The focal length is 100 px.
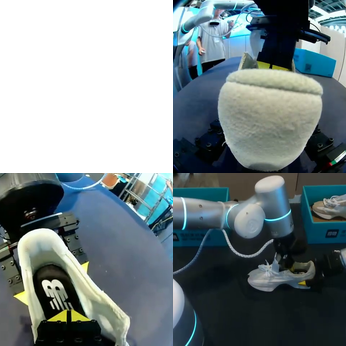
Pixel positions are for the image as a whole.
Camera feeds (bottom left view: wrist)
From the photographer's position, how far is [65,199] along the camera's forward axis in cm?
30.7

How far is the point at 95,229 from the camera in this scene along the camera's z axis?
0.266 m

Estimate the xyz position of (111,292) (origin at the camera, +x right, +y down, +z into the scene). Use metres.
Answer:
(0.052, 0.065, 0.198)

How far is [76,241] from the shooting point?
0.478 ft

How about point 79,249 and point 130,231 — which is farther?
point 130,231

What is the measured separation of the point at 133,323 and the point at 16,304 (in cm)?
24.7

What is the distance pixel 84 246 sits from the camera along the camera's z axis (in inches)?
9.10

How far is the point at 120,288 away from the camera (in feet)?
0.678

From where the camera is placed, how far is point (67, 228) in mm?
131

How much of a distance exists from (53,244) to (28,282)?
0.152 ft

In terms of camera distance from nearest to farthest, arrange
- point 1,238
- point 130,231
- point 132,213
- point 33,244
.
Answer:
point 33,244, point 1,238, point 130,231, point 132,213

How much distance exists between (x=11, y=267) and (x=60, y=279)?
0.067 metres

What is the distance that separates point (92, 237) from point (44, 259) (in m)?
0.160

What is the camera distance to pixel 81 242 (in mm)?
235

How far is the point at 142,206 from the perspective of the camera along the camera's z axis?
184.2 cm

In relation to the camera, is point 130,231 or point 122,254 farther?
point 130,231

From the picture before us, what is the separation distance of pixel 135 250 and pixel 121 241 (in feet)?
0.156

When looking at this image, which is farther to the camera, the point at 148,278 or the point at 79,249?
the point at 148,278

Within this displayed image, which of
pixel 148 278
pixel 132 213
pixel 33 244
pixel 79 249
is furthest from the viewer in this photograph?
pixel 132 213

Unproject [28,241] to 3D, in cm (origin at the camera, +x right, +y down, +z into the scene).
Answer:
(-4.9, -1.7, 7.7)

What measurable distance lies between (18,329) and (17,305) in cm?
4.7

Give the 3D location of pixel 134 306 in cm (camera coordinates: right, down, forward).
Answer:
(11.3, 10.1, 19.6)

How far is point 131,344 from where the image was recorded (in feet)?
0.505
